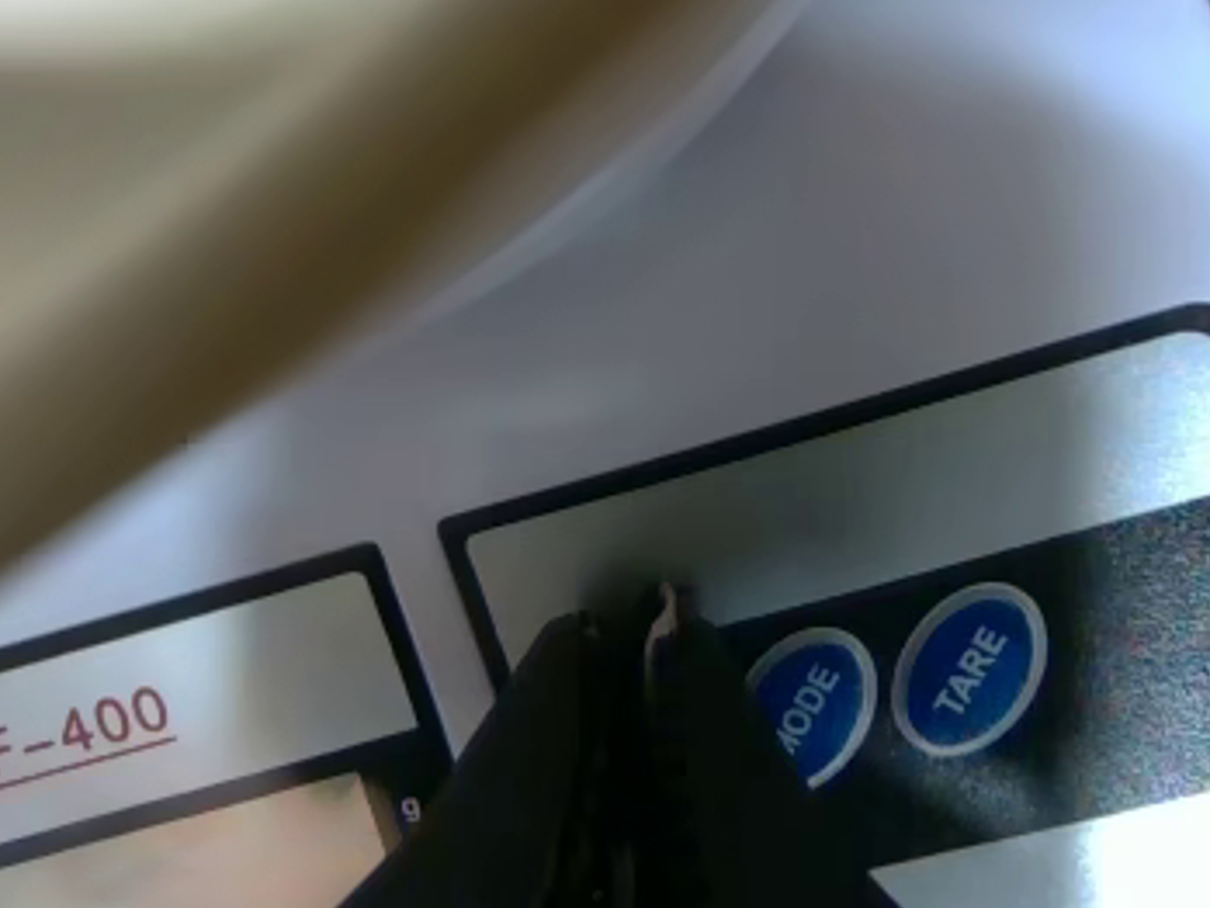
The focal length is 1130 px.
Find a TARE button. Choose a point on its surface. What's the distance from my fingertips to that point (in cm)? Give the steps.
Where the fingertips would meet: pixel (628, 691), depth ≈ 9.5 cm
TARE button: pixel (972, 656), depth ≈ 9.1 cm
Forward = object depth - fingertip depth = 9.1 - 9.5 = -0.4 cm
Right of the fingertips ≈ 2.8 cm
Down from the fingertips ≈ -0.4 cm
Distance = √(forward² + right² + down²) = √((-0.4)² + 2.8² + (-0.4)²) = 2.9 cm
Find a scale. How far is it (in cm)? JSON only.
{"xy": [903, 389], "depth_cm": 9.0}
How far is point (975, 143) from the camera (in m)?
0.09
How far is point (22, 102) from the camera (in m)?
0.09
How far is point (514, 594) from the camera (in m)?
0.09
